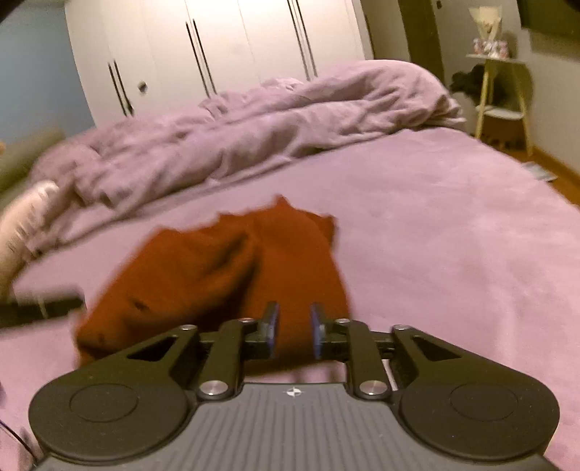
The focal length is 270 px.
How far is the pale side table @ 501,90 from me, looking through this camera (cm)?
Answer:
132
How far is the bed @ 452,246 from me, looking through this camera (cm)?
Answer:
24
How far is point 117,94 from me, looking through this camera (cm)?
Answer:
173
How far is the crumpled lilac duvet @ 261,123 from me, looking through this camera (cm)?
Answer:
55
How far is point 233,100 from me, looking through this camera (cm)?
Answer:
88
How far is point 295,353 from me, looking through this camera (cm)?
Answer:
17
